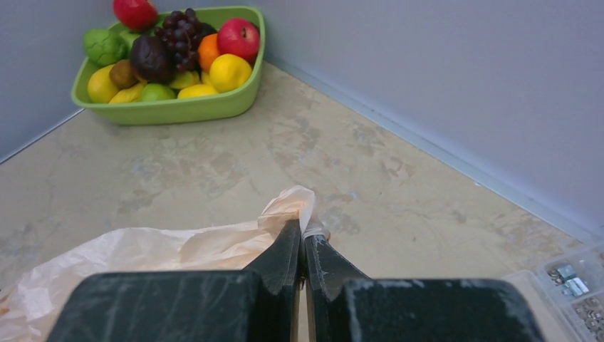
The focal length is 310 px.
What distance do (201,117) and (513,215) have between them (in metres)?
0.545

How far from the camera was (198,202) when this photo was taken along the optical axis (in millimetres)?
510

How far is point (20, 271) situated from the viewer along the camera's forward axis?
47.3 centimetres

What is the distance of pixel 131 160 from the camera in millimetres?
569

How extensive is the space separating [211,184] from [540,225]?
1.668ft

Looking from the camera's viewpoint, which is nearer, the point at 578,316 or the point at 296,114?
the point at 578,316

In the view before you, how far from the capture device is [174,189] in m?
0.527

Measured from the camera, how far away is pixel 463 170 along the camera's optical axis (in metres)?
0.500

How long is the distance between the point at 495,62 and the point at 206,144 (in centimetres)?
47.0

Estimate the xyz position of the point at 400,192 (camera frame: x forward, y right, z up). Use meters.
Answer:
(0.487, 0.146, -0.026)

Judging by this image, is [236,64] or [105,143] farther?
[105,143]

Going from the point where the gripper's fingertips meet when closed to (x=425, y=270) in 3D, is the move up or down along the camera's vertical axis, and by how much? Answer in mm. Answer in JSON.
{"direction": "down", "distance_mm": 105}

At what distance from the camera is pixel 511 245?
43.0 cm

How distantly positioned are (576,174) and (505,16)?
9.08 inches

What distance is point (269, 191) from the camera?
0.509 m

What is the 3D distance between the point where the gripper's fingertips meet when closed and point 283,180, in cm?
37.2

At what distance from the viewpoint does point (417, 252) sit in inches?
17.19

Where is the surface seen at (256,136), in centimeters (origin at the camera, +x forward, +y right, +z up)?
(57.1, -9.4, 7.2)

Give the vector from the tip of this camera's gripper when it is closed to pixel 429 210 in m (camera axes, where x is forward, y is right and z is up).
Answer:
(0.320, 0.187, -0.027)

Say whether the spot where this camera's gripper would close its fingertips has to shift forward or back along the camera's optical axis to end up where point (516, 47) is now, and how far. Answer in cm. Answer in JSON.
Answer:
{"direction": "forward", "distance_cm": 20.6}

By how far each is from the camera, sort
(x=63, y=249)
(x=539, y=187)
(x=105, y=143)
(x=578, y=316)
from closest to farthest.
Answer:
1. (x=578, y=316)
2. (x=539, y=187)
3. (x=63, y=249)
4. (x=105, y=143)

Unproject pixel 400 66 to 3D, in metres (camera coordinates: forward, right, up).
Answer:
(0.489, 0.147, 0.172)

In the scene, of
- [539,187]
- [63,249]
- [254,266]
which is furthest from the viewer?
[63,249]

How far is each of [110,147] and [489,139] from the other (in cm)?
66.5

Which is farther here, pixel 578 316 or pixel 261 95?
pixel 261 95

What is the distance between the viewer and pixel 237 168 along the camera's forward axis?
53.9 centimetres

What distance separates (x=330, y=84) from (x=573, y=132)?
400 mm
